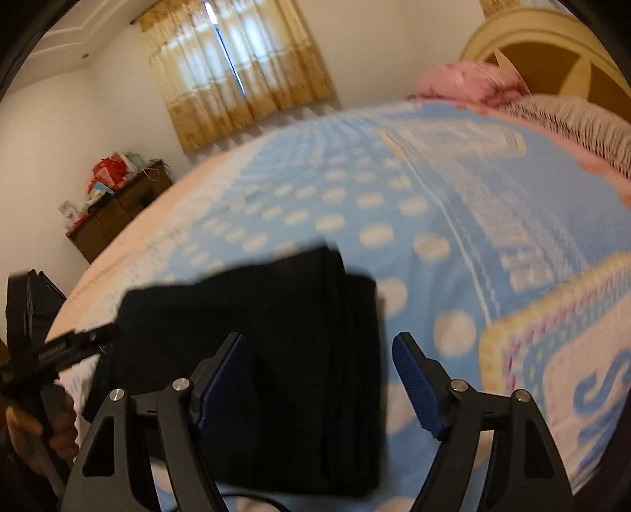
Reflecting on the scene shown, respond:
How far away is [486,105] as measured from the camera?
22.97 inches

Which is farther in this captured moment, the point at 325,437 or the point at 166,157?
the point at 166,157

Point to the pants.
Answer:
[275, 335]

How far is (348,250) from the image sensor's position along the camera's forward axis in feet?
0.703

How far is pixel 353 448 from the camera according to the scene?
0.091 meters

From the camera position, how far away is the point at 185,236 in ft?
1.258

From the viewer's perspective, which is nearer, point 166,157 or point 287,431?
point 287,431

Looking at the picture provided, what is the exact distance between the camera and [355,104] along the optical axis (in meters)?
1.773

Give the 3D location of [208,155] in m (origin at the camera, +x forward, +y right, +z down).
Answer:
(2.065, -1.094, -1.169)

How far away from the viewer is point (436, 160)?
0.313m

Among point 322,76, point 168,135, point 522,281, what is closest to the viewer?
point 522,281

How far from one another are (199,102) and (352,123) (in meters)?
1.866

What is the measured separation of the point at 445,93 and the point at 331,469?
1.252 metres

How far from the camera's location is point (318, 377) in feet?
0.377

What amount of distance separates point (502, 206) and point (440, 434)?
0.243m

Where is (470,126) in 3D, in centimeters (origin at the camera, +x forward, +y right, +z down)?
(43.2, 37.8, -36.2)

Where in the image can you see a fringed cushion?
[571,117]

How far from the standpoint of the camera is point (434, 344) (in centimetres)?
13.1

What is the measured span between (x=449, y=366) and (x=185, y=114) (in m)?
2.601
